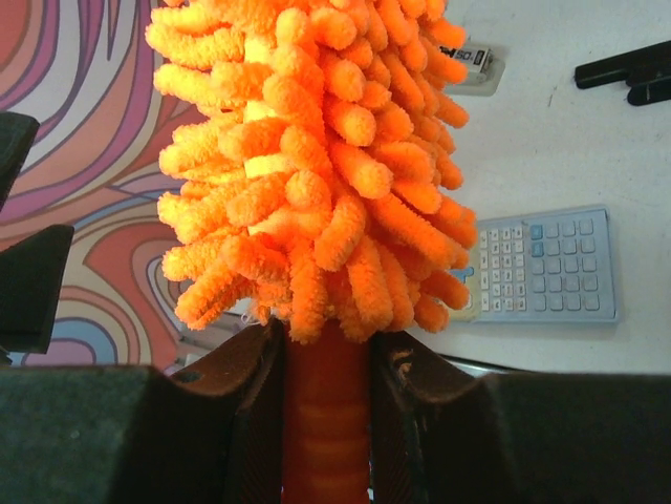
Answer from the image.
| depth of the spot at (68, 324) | 46.0 centimeters |
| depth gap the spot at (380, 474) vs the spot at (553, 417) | 5.0 centimeters |
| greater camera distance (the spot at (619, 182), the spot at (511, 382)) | The spot at (619, 182) |
